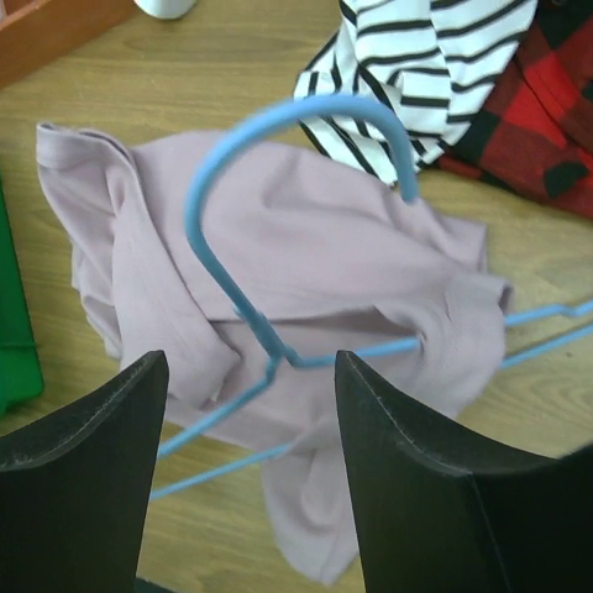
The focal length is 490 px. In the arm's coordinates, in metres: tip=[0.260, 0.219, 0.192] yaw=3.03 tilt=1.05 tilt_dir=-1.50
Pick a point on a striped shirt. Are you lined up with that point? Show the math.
Striped shirt: pixel (429, 58)
Spot straight below the gripper: (342, 367)
Error right in the image ~ 0.064 m
Error up in the image ~ 0.170 m
Image right, in the arm's axes = (cos(yaw), sin(yaw)) = (cos(3.03), sin(3.03)) = (-0.994, 0.111)
Image up, in the arm's axes = (-sin(yaw), cos(yaw)) = (-0.111, -0.994)
Move = error right * image right + error up * image up = 0.064 * (-0.994, 0.111) + 0.170 * (-0.111, -0.994) = (-0.082, -0.162) m
Target = tip + move = (0.260, 0.219) + (-0.082, -0.162) = (0.178, 0.057) m
Length of the move = sqrt((-0.082)**2 + (-0.162)**2) = 0.182 m
Lined up (within 0.02 m)? 0.182 >= 0.02, so no
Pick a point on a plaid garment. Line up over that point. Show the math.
Plaid garment: pixel (566, 130)
Spot straight below the gripper: (342, 367)
Error right in the image ~ 0.135 m
Error up in the image ~ 0.129 m
Image right, in the arm's axes = (cos(yaw), sin(yaw)) = (cos(3.03), sin(3.03)) = (-0.994, 0.111)
Image up, in the arm's axes = (-sin(yaw), cos(yaw)) = (-0.111, -0.994)
Move = error right * image right + error up * image up = 0.135 * (-0.994, 0.111) + 0.129 * (-0.111, -0.994) = (-0.149, -0.113) m
Target = tip + move = (0.260, 0.219) + (-0.149, -0.113) = (0.111, 0.106) m
Length of the move = sqrt((-0.149)**2 + (-0.113)**2) = 0.187 m
Lined up before the move (within 0.02 m)? 0.187 >= 0.02, so no
